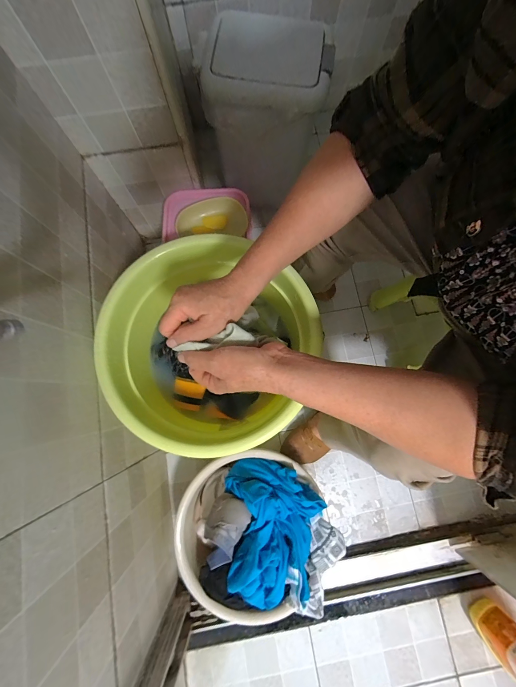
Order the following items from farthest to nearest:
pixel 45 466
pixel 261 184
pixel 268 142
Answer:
pixel 261 184, pixel 268 142, pixel 45 466

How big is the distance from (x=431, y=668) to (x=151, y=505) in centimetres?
72.3

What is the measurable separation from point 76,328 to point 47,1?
0.41 metres

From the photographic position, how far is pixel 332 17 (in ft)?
2.21

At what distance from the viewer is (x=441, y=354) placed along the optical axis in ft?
1.24

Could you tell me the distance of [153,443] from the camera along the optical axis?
0.40 m

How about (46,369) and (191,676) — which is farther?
(191,676)

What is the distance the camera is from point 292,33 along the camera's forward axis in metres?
0.53

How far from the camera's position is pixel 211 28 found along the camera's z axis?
1.751ft

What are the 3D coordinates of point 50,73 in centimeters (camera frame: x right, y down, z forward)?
(-30.8, -40.1, 40.5)

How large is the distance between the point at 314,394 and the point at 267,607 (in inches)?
20.17

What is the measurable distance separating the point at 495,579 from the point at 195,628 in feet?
2.03

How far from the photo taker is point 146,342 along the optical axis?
76.6 cm

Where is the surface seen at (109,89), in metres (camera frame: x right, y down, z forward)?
(-0.236, -0.404, 0.435)

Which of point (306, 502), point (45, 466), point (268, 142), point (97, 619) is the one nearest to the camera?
point (45, 466)

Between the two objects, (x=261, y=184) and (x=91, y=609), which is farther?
(x=261, y=184)

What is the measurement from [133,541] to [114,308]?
1.346 ft

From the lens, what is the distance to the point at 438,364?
36.1 cm

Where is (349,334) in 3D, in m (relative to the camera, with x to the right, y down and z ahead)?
(0.259, -0.026, 0.770)

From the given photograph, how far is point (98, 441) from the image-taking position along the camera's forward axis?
0.43 meters

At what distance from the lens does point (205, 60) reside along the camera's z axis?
0.52 m

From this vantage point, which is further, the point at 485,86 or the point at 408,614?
the point at 408,614

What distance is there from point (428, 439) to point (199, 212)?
58.4 cm
